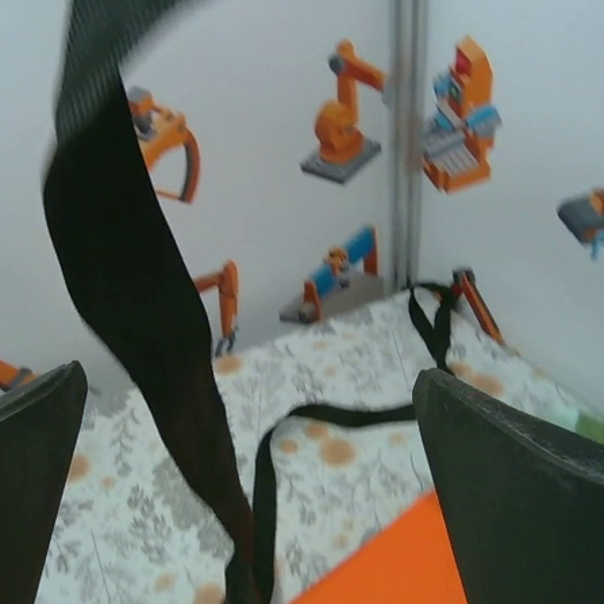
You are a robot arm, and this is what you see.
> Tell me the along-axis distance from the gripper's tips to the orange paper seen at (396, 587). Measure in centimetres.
1.7 centimetres
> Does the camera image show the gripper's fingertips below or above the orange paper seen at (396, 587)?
above
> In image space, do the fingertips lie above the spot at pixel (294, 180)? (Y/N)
N
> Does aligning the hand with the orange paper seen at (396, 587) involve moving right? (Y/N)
Y
